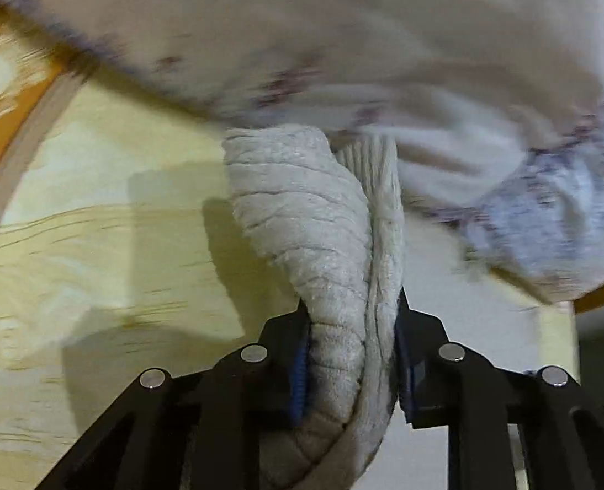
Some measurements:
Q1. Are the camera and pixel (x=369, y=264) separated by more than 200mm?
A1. No.

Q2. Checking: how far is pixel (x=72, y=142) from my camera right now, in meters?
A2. 0.15

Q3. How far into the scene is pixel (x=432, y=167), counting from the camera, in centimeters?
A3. 24

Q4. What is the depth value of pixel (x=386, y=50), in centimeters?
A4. 15

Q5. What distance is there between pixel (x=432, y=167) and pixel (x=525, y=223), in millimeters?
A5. 153

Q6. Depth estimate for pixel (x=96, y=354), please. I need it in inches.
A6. 5

